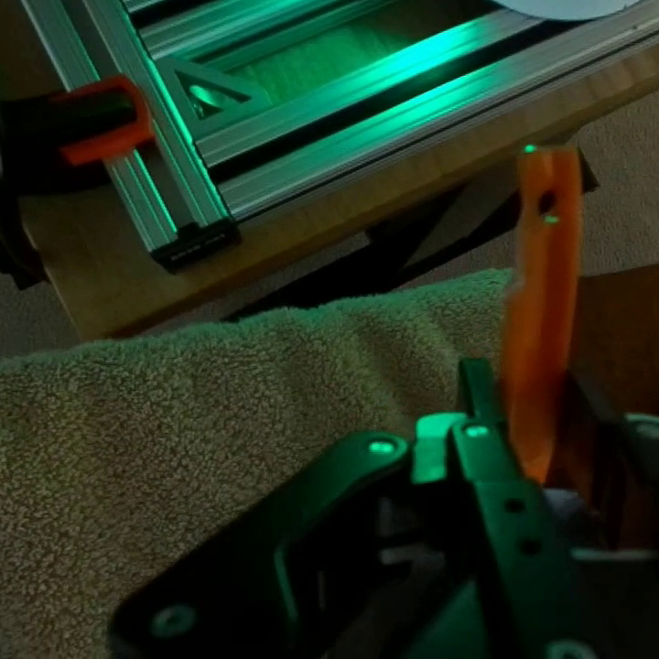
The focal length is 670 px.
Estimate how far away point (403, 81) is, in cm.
30.8
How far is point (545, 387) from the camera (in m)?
0.157
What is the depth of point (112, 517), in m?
0.260
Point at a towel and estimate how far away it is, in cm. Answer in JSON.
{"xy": [175, 439], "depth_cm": 26.7}
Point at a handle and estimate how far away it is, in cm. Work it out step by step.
Position in the image: (546, 275)
Edge pixels: (507, 310), (575, 316)
Size in the image = sqrt((575 - 507)^2 + (316 - 310)^2) = 68 px
Actual size: about 1.6 cm
Depth = focal length * actual size / size in the image = 670 * 1.6 / 68 = 15.8 cm
